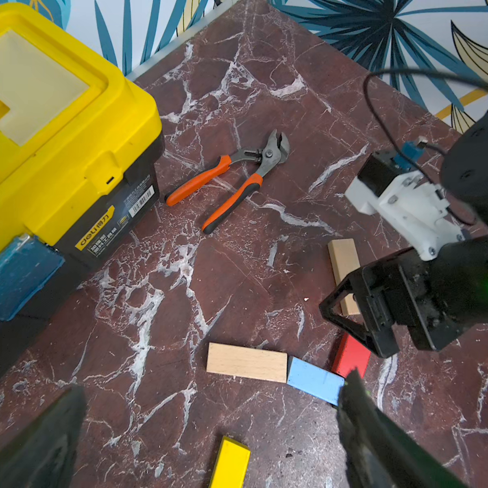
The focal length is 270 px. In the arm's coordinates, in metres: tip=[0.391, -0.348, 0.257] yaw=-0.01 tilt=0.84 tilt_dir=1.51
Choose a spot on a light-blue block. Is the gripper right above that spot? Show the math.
Light-blue block: pixel (309, 378)
Where the gripper would land: (199, 369)
Offset right in the image ≈ 0.122 m
Offset up in the image ≈ -0.009 m
Image right, in the arm's axes = (cos(yaw), sin(yaw)) = (cos(-0.01), sin(-0.01)) = (1.000, -0.010)
Image up, in the arm's axes = (-sin(yaw), cos(yaw)) = (0.010, 1.000)
Move = offset right × image right + offset up × image up = 0.122 × (1.000, -0.010) + (-0.009) × (0.010, 1.000) = (0.122, -0.010) m
Goal = tip + move = (0.391, -0.348) + (0.122, -0.010) = (0.513, -0.358) m
Distance to move = √(0.122² + (-0.010)²) = 0.122 m
Lined up (within 0.02 m)? 0.122 ≥ 0.02, so no
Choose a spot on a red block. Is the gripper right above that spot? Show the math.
Red block: pixel (352, 356)
Where the gripper would land: (199, 369)
Offset right in the image ≈ 0.176 m
Offset up in the image ≈ 0.012 m
Image right, in the arm's axes = (cos(yaw), sin(yaw)) = (cos(-0.01), sin(-0.01)) = (1.000, -0.010)
Image up, in the arm's axes = (-sin(yaw), cos(yaw)) = (0.010, 1.000)
Move = offset right × image right + offset up × image up = 0.176 × (1.000, -0.010) + 0.012 × (0.010, 1.000) = (0.176, 0.010) m
Goal = tip + move = (0.391, -0.348) + (0.176, 0.010) = (0.567, -0.338) m
Distance to move = √(0.176² + 0.010²) = 0.176 m
Lined up (within 0.02 m)? 0.176 ≥ 0.02, so no
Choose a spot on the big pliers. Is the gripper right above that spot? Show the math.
Big pliers: pixel (273, 155)
Where the gripper would land: (199, 369)
Offset right in the image ≈ 0.105 m
Offset up in the image ≈ 0.267 m
Image right, in the arm's axes = (cos(yaw), sin(yaw)) = (cos(-0.01), sin(-0.01)) = (1.000, -0.010)
Image up, in the arm's axes = (-sin(yaw), cos(yaw)) = (0.010, 1.000)
Move = offset right × image right + offset up × image up = 0.105 × (1.000, -0.010) + 0.267 × (0.010, 1.000) = (0.108, 0.266) m
Goal = tip + move = (0.391, -0.348) + (0.108, 0.266) = (0.499, -0.082) m
Distance to move = √(0.108² + 0.266²) = 0.287 m
Lined up (within 0.02 m)? 0.287 ≥ 0.02, so no
